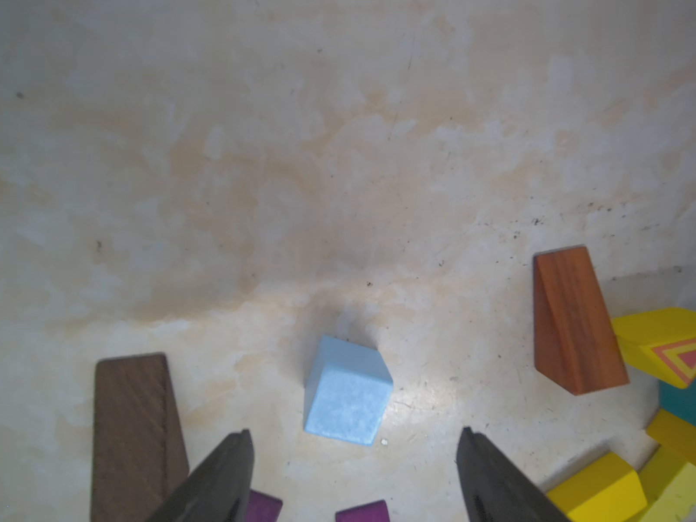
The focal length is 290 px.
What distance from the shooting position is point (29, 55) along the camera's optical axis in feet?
0.36

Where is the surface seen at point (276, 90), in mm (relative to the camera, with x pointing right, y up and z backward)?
(-29, 64, -121)

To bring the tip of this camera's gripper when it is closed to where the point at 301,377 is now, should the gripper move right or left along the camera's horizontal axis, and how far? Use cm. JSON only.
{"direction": "left", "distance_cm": 2.2}

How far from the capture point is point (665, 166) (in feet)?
0.49

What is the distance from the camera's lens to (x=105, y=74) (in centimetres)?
11.2

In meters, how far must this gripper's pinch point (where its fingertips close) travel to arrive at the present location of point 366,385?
0.02

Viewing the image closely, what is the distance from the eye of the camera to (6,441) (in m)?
0.12

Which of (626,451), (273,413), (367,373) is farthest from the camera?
(626,451)

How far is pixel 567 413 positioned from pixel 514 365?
0.05 meters

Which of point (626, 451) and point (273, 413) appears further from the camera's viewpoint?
point (626, 451)

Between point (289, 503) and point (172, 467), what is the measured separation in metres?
0.06

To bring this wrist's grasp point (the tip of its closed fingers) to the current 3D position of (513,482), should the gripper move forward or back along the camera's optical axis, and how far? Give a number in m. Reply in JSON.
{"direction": "back", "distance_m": 0.024}

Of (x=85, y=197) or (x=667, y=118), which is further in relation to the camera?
(x=667, y=118)

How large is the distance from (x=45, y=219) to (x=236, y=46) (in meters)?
0.10

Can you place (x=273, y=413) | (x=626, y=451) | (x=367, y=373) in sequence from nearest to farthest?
1. (x=367, y=373)
2. (x=273, y=413)
3. (x=626, y=451)

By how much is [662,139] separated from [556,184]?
0.06m

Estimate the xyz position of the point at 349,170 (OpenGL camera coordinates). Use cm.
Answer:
(0.1, 3.6, -12.9)

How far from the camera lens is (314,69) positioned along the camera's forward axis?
12.2 centimetres

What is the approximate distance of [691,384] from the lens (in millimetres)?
154

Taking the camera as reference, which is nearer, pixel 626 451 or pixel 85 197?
pixel 85 197

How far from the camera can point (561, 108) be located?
0.14m

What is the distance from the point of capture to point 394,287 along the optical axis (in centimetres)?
13.9

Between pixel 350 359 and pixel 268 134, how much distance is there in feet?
0.31

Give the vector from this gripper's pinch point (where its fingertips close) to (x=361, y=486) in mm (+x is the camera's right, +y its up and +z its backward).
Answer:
(7, -58, -59)

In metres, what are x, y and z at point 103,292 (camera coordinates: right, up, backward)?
(-0.103, -0.013, -0.122)

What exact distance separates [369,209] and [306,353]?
69 millimetres

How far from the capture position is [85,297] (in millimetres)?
122
